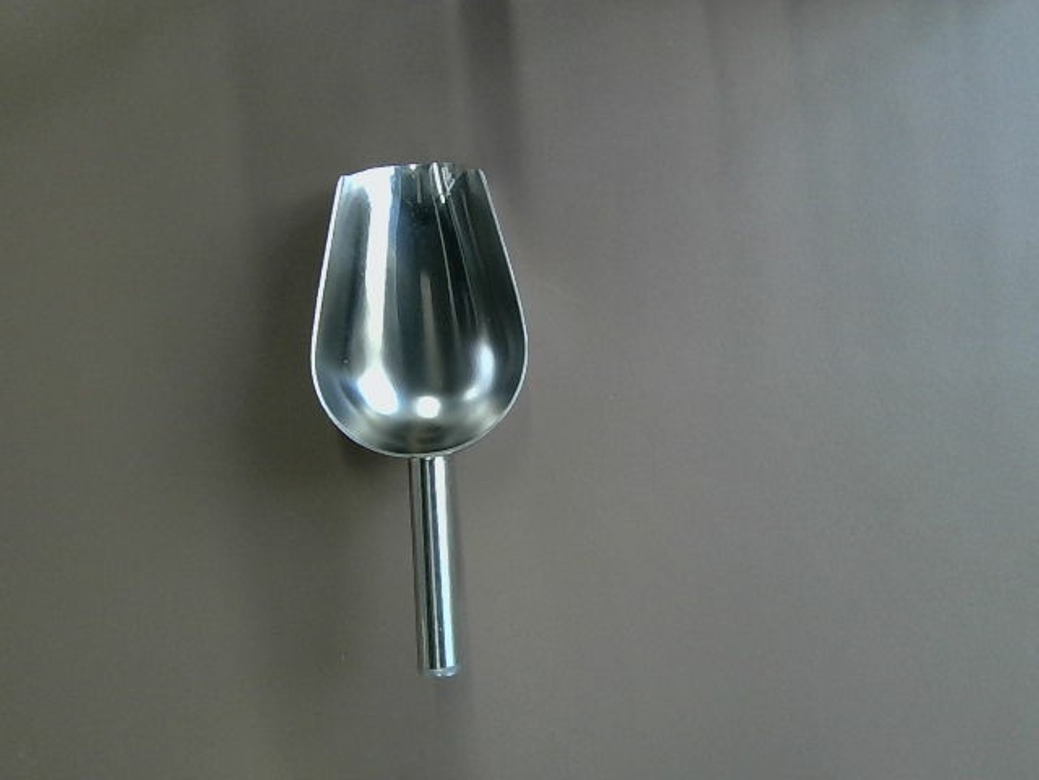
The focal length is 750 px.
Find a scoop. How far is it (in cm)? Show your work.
Location: (419, 332)
Edges: (331, 420), (500, 420)
Apparent size = 500 - 331 = 169 px
Actual size ≈ 7.4 cm
Depth = focal length · actual size / apparent size = 750 · 7.4 / 169 = 32.8 cm
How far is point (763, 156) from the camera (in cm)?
37.4
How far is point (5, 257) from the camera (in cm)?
37.2
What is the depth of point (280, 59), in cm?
37.2
